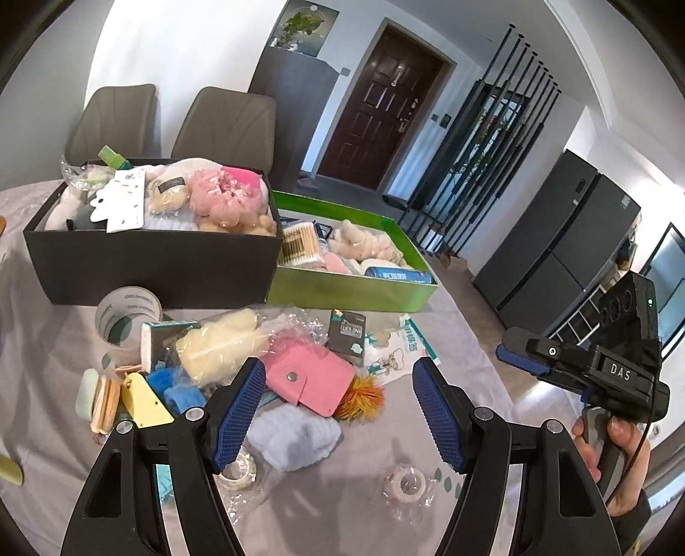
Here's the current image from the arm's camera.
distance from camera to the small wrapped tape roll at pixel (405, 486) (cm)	21.4
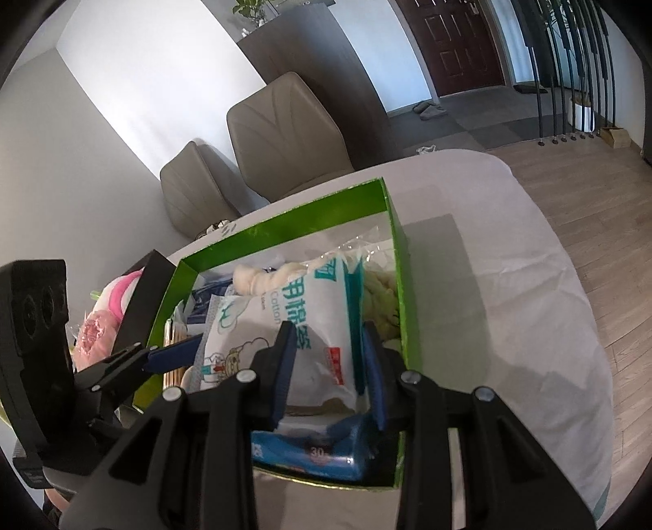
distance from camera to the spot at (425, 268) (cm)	20.3
